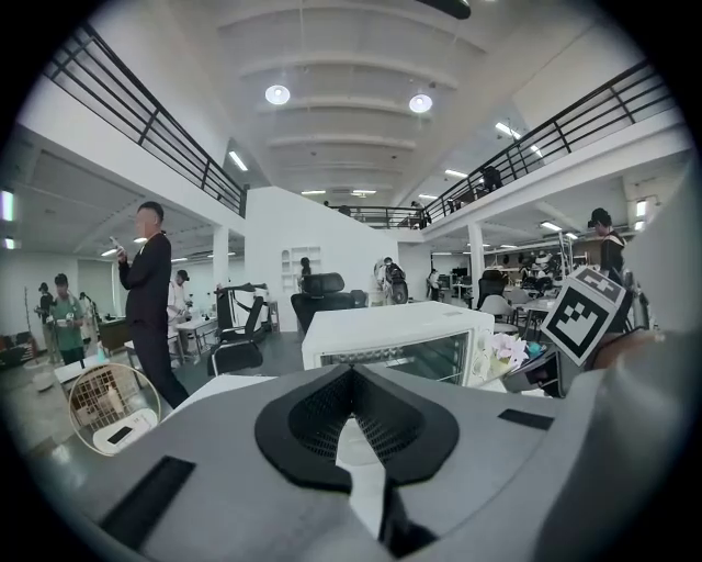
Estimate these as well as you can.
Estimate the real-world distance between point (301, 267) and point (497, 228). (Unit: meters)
6.19
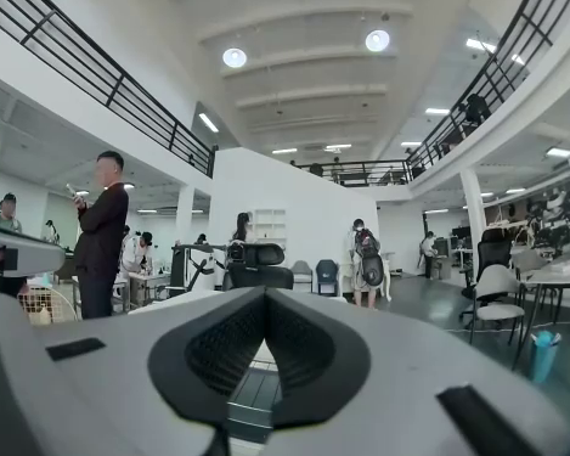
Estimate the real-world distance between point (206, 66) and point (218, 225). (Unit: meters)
4.70
